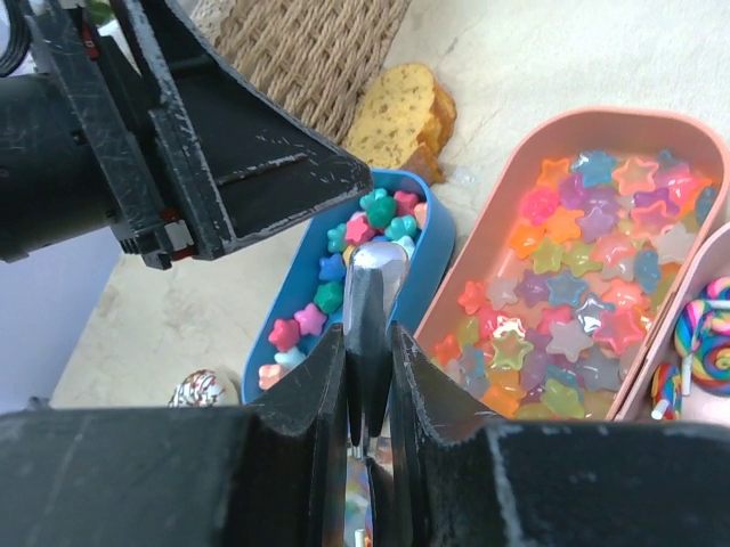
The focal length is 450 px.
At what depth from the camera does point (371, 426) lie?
0.122 metres

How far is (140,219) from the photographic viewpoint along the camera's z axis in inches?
5.79

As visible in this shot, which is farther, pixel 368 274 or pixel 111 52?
pixel 111 52

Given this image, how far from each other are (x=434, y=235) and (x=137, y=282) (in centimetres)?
43.3

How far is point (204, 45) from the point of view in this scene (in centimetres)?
14.6

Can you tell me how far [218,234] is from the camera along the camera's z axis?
0.148 m

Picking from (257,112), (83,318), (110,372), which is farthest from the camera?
(83,318)

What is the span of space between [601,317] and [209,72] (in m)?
0.203

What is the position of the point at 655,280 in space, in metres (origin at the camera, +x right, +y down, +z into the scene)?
(0.133, 0.000, 0.210)

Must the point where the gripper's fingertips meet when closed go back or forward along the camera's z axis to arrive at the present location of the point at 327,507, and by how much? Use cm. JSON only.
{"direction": "back", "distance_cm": 7.9}

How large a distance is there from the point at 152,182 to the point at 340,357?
0.092m

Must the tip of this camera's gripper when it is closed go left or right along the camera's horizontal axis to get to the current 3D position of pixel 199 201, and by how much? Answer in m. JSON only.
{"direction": "left", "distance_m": 0.055}

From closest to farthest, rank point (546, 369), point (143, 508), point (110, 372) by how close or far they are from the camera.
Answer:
point (143, 508)
point (546, 369)
point (110, 372)

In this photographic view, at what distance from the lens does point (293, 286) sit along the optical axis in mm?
326

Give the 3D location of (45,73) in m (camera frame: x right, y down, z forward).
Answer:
(-0.109, -0.069, 0.147)

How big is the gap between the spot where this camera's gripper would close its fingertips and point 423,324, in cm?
9.8

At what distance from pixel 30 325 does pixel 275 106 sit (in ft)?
1.938

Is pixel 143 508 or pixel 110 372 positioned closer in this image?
pixel 143 508

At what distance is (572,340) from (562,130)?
114 mm

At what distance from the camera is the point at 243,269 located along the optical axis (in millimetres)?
432

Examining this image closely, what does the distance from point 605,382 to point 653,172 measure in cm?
11.0

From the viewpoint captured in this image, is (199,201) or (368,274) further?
(199,201)

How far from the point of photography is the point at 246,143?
0.543 feet

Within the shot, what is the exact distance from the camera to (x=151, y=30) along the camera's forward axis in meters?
0.132

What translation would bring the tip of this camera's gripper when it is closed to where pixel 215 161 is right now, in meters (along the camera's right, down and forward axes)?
(-0.055, -0.060, 0.008)

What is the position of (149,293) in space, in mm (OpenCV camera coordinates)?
(-262, 15, 523)

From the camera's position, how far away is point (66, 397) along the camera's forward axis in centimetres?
55.6
